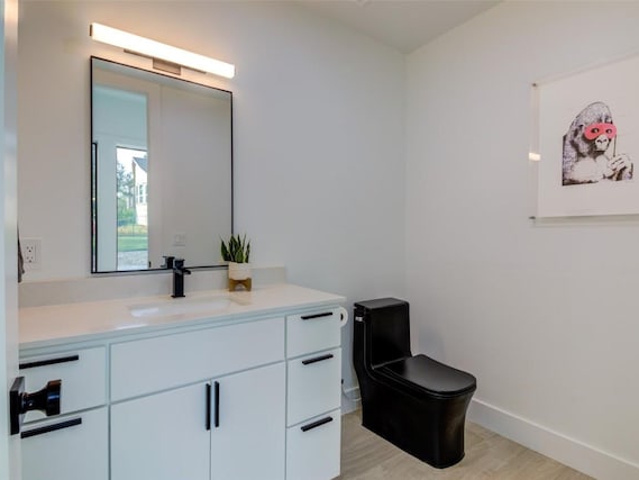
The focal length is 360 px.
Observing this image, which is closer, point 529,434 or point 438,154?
point 529,434

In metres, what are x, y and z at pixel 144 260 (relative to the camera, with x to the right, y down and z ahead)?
(-0.82, 0.09, 1.69)

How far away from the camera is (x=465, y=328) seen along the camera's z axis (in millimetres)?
2371

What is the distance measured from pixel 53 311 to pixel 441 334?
7.27ft

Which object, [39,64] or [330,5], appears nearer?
[39,64]

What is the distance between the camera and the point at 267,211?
2075 millimetres

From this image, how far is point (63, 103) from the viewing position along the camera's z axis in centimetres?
151

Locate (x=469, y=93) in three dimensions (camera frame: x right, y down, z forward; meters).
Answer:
(0.98, -0.95, 2.34)

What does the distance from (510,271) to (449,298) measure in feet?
1.50

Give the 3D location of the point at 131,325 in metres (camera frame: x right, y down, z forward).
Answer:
(-0.62, 0.28, 1.18)

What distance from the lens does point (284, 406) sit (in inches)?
59.5

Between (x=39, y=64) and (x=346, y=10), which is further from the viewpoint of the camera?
(x=346, y=10)

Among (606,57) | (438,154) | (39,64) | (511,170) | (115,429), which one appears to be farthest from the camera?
(438,154)

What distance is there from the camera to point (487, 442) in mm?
2086

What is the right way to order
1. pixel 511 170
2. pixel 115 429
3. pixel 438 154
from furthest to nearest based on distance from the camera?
1. pixel 438 154
2. pixel 511 170
3. pixel 115 429

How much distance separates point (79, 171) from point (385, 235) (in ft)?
6.18

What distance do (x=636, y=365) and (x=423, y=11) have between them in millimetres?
2215

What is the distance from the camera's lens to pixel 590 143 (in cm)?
179

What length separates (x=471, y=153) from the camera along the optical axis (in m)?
2.34

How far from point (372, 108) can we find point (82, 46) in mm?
1711

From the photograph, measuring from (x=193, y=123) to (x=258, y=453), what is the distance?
5.09 feet

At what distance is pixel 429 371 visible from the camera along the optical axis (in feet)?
6.64

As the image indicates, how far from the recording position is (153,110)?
5.64ft
